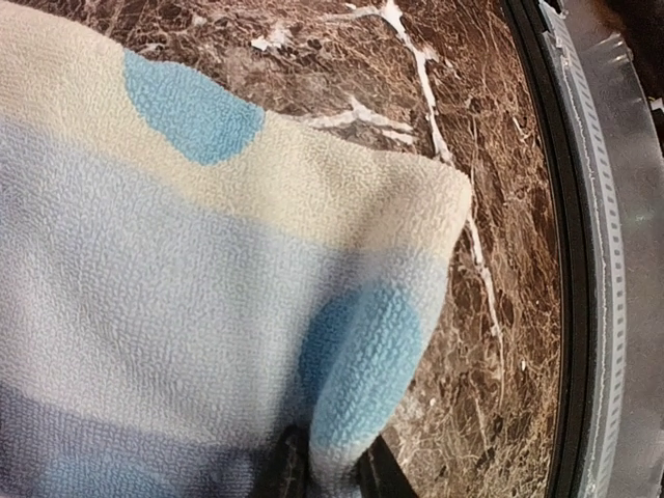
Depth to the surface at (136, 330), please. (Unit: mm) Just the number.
72

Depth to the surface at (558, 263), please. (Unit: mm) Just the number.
177

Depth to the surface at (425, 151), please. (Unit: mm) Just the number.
139

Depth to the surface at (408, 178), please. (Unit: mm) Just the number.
102

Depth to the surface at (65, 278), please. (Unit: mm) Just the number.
66

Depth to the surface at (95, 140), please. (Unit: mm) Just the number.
69

